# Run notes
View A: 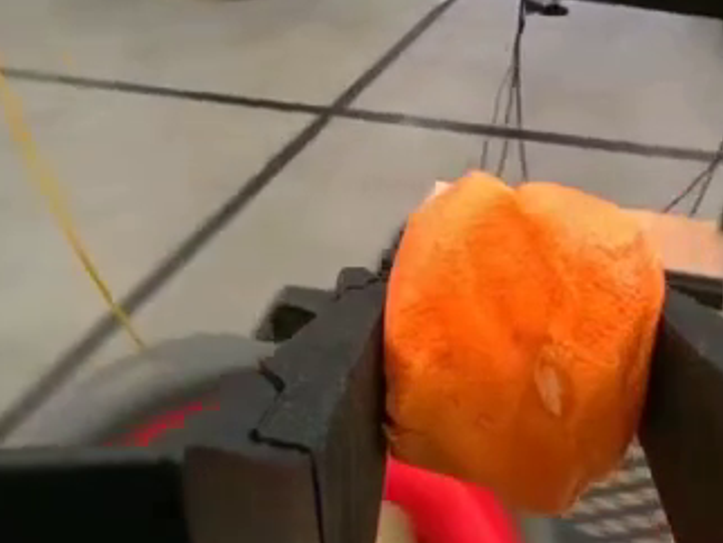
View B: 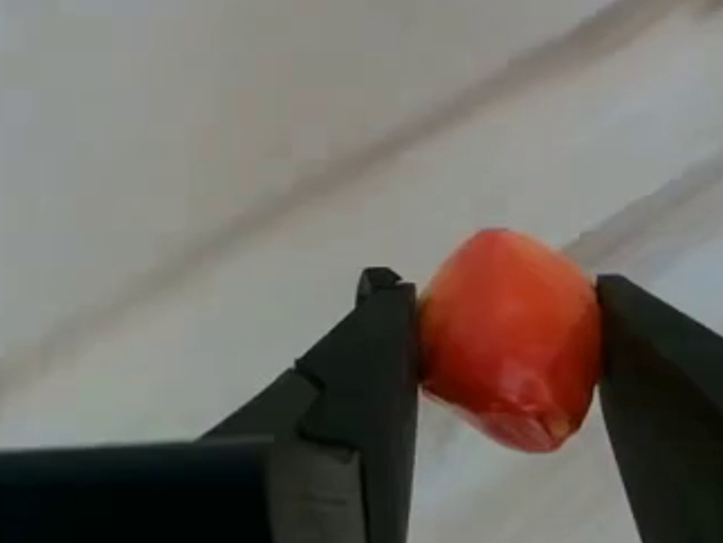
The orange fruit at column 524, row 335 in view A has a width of 34 mm.
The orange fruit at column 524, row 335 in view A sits 89 mm from the camera.
